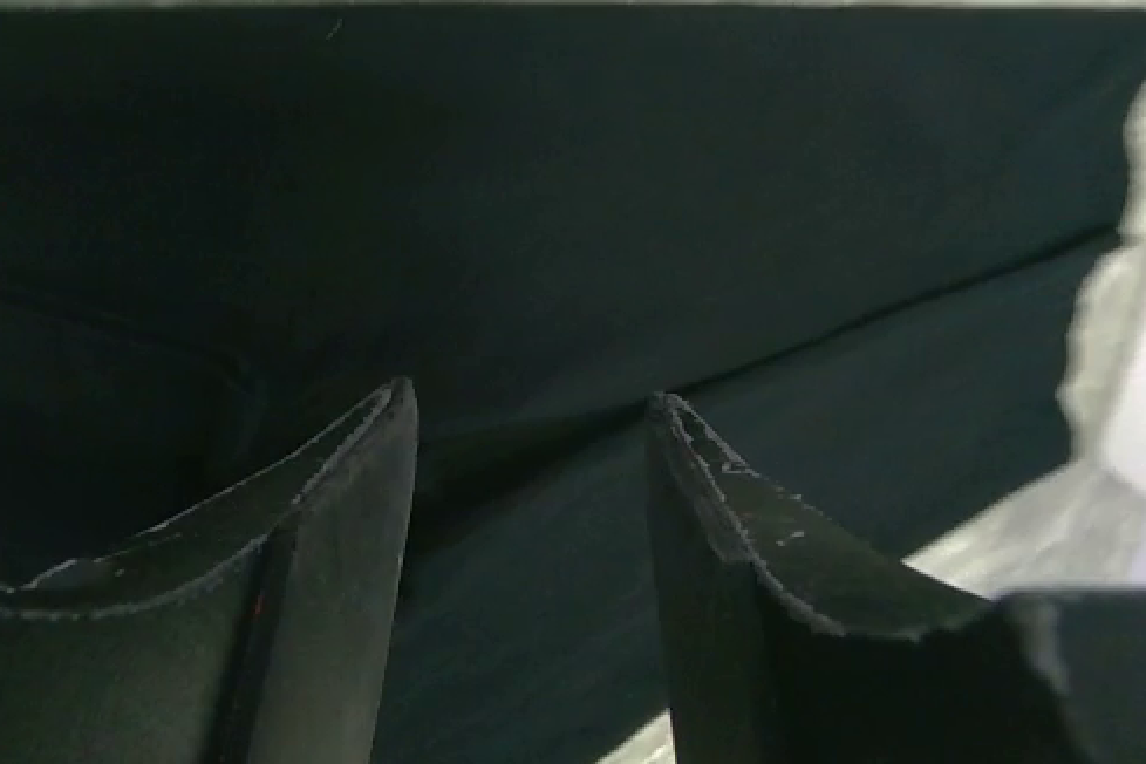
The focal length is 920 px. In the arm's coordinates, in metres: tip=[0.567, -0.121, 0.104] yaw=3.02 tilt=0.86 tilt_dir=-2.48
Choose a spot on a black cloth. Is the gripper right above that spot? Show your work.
Black cloth: at (828, 223)
Going straight down, the gripper lands at: (318, 292)
Gap right in the picture: about 0.190 m
Gap up in the picture: about -0.010 m, ignoring height (the point only appears above the landing spot because of the viewpoint)
Picture right, in the arm's axes = (cos(yaw), sin(yaw)) = (cos(3.02), sin(3.02)) = (-0.993, 0.121)
Picture up, in the arm's axes = (-sin(yaw), cos(yaw)) = (-0.121, -0.993)
Move = gap right * picture right + gap up * picture up = 0.190 * (-0.993, 0.121) + (-0.010) * (-0.121, -0.993) = (-0.187, 0.033) m
New position = tip + move = (0.567, -0.121) + (-0.187, 0.033) = (0.380, -0.088) m
Distance to move = sqrt((-0.187)^2 + 0.033^2) = 0.190 m
Lined up (within 0.02 m)? 0.190 >= 0.02, so no
